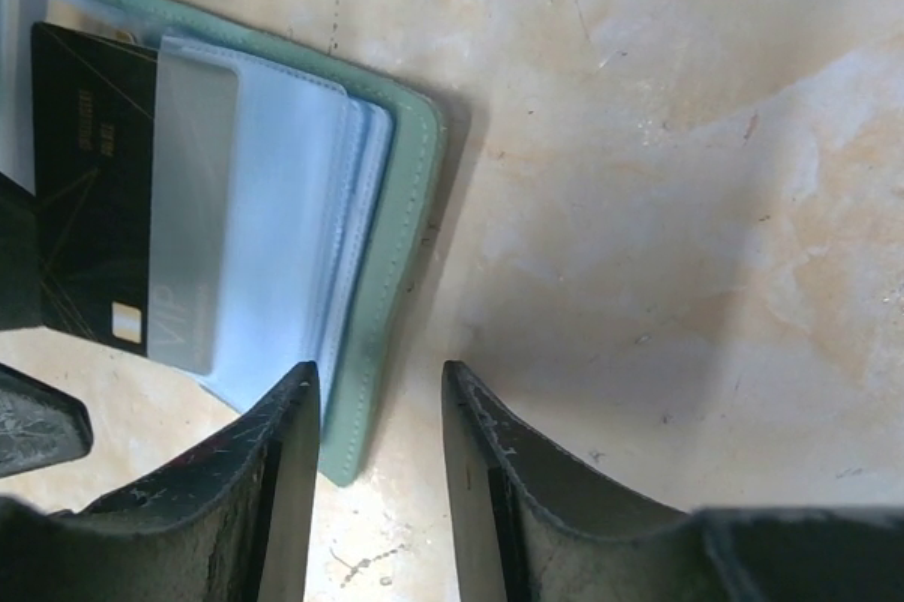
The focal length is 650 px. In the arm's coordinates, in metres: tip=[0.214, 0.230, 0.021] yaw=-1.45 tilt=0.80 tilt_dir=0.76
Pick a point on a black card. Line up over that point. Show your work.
Black card: at (92, 71)
Going straight down, the gripper lands at: (405, 360)
Gap right in the image ~ -0.078 m
Gap up in the image ~ 0.067 m
Image right, in the arm's axes = (cos(yaw), sin(yaw)) = (cos(-1.45), sin(-1.45)) = (0.121, -0.993)
Image up, in the arm's axes = (-sin(yaw), cos(yaw)) = (0.993, 0.121)
Move = gap right * image right + gap up * image up = -0.078 * (0.121, -0.993) + 0.067 * (0.993, 0.121) = (0.057, 0.086) m
Goal = tip + move = (0.214, 0.230) + (0.057, 0.086) = (0.271, 0.316) m
Distance to move = sqrt(0.057**2 + 0.086**2) = 0.103 m
Lined up before moving (within 0.02 m)? 0.103 >= 0.02, so no
